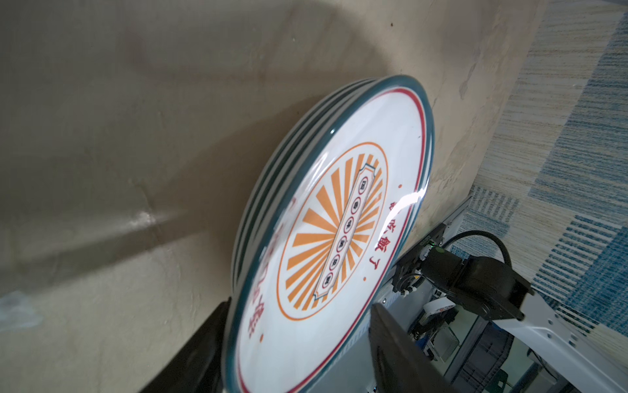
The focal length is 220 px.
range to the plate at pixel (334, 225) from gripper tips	2.5 inches.
